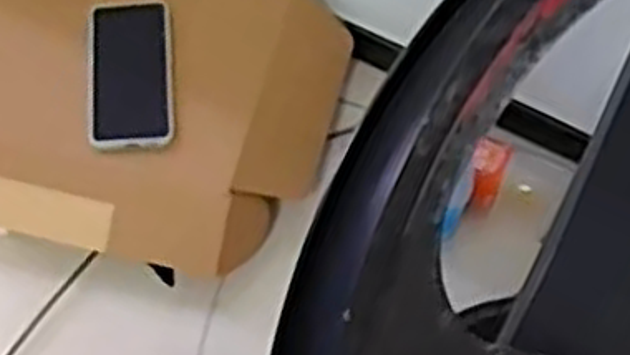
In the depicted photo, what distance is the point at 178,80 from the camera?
1052 millimetres

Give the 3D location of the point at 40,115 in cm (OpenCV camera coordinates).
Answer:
(-26.1, -5.9, 104.4)

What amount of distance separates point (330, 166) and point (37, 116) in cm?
28.8

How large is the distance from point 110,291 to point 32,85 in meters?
0.211

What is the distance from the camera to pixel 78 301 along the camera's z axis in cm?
104.6

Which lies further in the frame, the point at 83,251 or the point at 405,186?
the point at 83,251

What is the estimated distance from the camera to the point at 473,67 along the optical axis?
29.1 cm

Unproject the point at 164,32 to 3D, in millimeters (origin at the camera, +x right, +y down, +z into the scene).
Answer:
(-147, -142, 1083)

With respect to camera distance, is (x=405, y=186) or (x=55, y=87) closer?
(x=405, y=186)

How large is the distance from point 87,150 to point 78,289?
0.443 ft

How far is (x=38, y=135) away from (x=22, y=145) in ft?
0.063

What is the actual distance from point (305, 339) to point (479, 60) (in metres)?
0.086

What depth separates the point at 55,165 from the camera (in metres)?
1.034

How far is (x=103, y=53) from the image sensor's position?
107.1 cm

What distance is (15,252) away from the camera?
1057 millimetres

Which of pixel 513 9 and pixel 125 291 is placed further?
pixel 125 291

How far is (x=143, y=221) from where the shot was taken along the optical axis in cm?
103.6

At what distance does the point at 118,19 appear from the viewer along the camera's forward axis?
1097 mm

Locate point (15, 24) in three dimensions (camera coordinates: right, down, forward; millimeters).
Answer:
(-298, -153, 1097)

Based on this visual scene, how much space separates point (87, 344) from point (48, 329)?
0.043m

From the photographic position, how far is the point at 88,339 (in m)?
1.031
